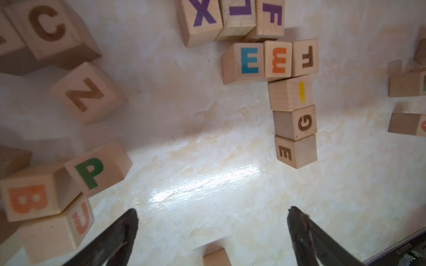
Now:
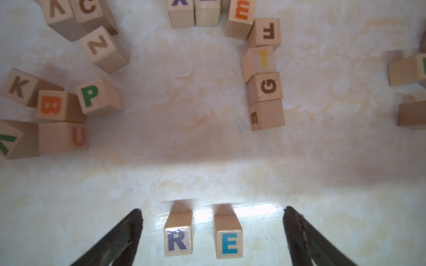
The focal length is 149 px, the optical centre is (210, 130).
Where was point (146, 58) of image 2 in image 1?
[152, 92]
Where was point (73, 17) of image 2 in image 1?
[25, 48]
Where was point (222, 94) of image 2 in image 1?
[248, 126]
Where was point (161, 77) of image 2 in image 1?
[176, 116]
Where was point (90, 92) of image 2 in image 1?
[90, 168]
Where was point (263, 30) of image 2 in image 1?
[302, 56]
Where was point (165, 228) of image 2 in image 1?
out of view
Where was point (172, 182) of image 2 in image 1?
[203, 228]
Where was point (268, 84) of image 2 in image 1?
[305, 121]
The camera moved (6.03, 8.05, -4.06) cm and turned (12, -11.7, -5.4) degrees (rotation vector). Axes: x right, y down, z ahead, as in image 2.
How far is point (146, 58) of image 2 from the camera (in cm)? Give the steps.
In image 1: (152, 92)
Lens distortion: small, but non-square pixels can throw off triangulation
Depth by eye ≈ 19.3 cm
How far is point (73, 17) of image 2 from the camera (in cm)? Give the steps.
In image 1: (25, 48)
Lens distortion: small, but non-square pixels can throw off triangulation
Depth by eye ≈ 16.2 cm
